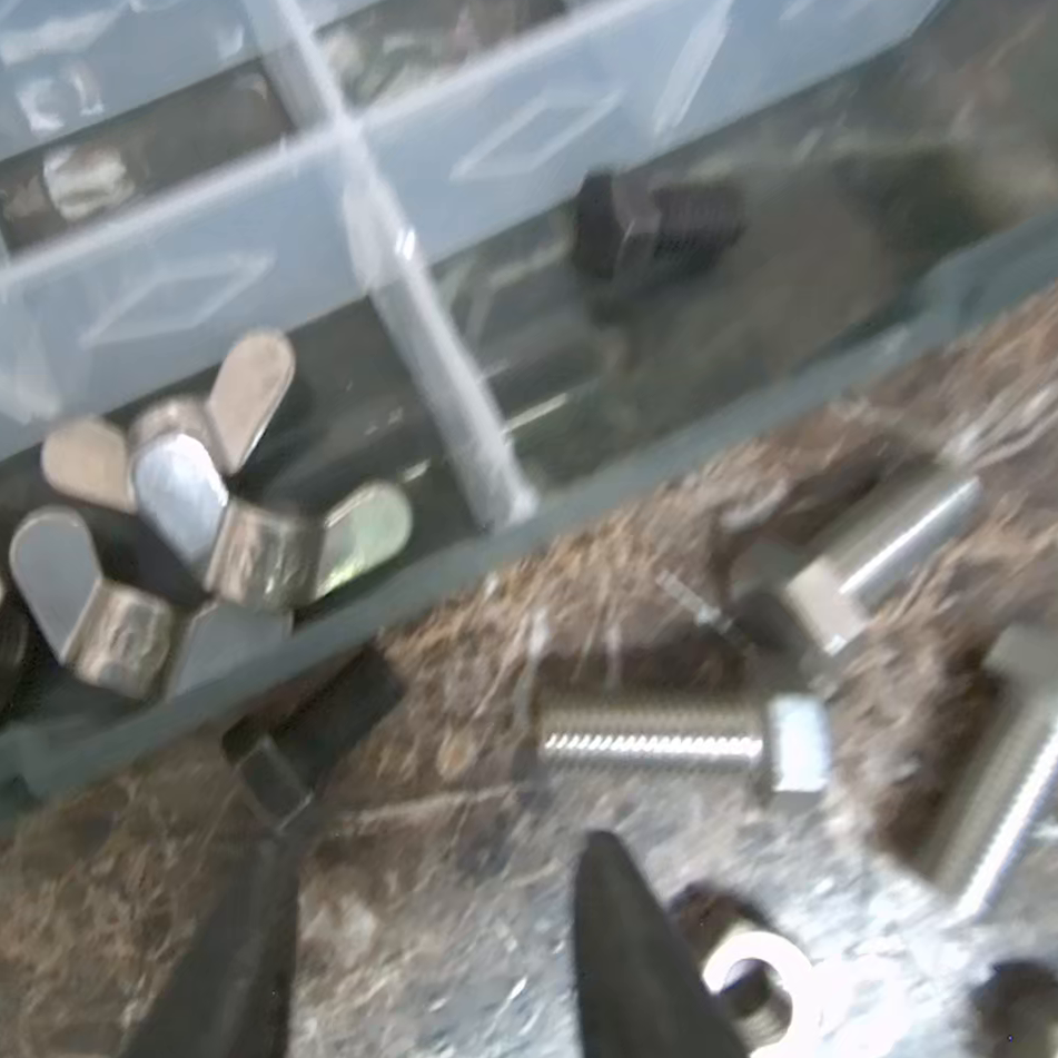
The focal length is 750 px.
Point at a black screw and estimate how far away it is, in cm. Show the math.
Location: (644, 225)
Opposite edges: (576, 225), (743, 229)
Apparent span = √((743 − 576)² + (229 − 225)²) = 167 px
Real span ≈ 3.5 cm
Depth = focal length × real span / apparent span = 750 × 3.5 / 167 = 15.7 cm
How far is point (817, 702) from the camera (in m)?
0.131
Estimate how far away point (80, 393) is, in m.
0.149
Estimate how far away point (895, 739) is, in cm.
15.3
